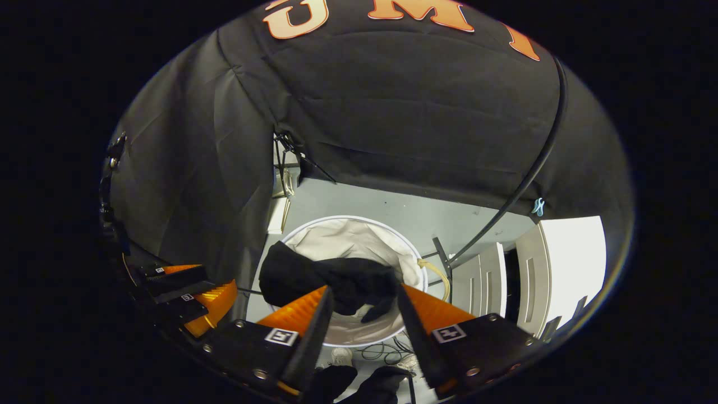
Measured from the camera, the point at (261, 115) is 28 inches away.
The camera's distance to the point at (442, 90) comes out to 19 inches.
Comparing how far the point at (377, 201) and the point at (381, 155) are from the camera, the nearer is the point at (381, 155).
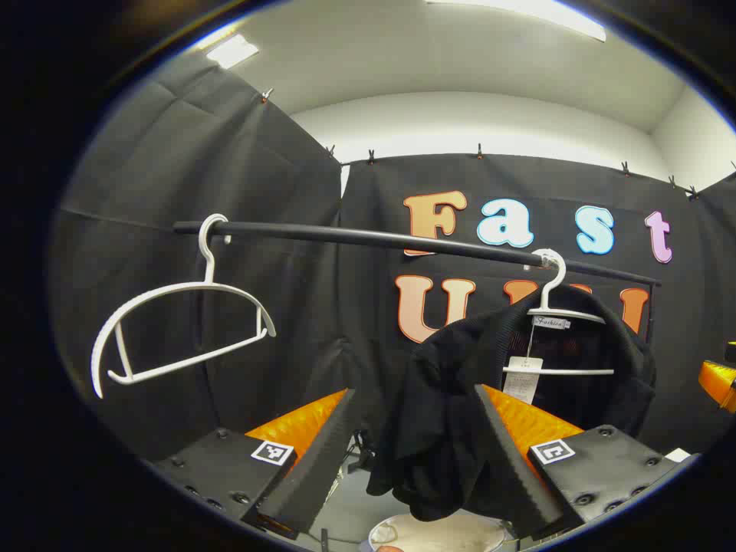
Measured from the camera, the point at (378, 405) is 39 inches away.
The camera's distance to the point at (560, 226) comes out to 30 inches.
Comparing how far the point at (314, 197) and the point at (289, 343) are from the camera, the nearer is the point at (289, 343).
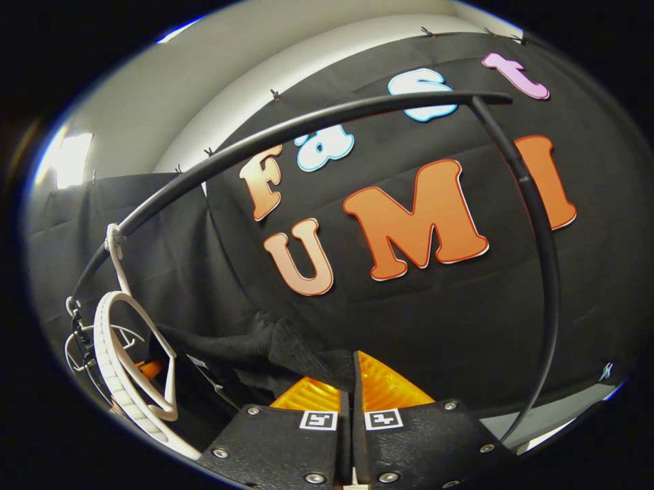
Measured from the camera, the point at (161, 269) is 36 inches away.
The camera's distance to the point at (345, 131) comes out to 27 inches.
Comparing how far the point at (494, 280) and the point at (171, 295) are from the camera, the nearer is the point at (494, 280).
